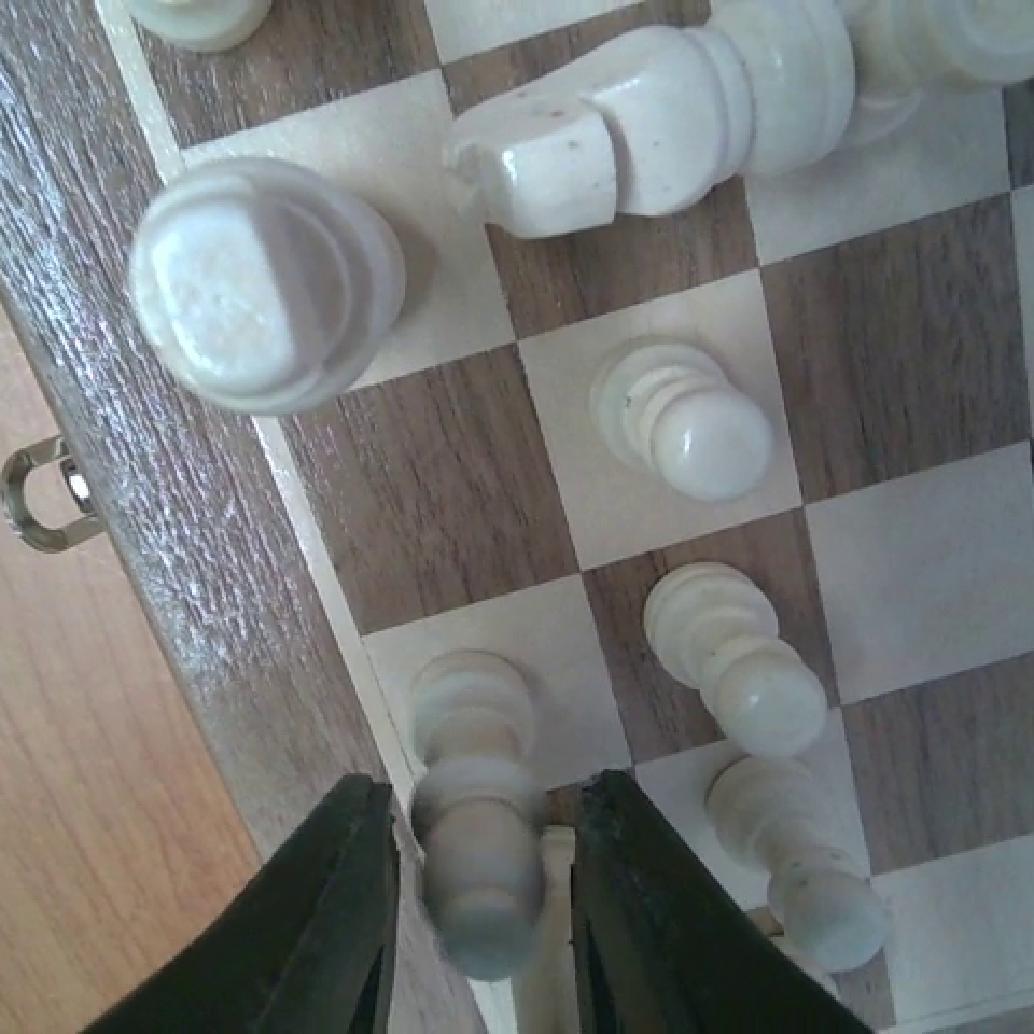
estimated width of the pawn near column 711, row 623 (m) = 0.01
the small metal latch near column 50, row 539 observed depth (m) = 0.11
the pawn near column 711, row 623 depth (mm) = 99
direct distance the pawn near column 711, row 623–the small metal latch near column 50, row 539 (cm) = 8
